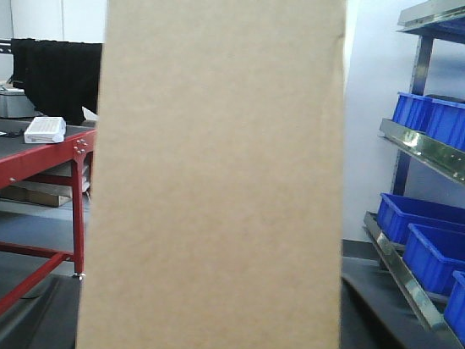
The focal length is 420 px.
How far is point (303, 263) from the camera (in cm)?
7.6
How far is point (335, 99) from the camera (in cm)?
7.9
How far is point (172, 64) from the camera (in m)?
0.078
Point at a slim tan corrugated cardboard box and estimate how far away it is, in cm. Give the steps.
Position in the image: (211, 169)
Endpoints: (91, 200), (342, 206)
Size in the image = √((342 − 91)² + (206 − 200)²) = 251 px
Actual size ≈ 4.7 cm
Depth = focal length × actual size / size in the image = 420 × 4.7 / 251 = 7.9 cm
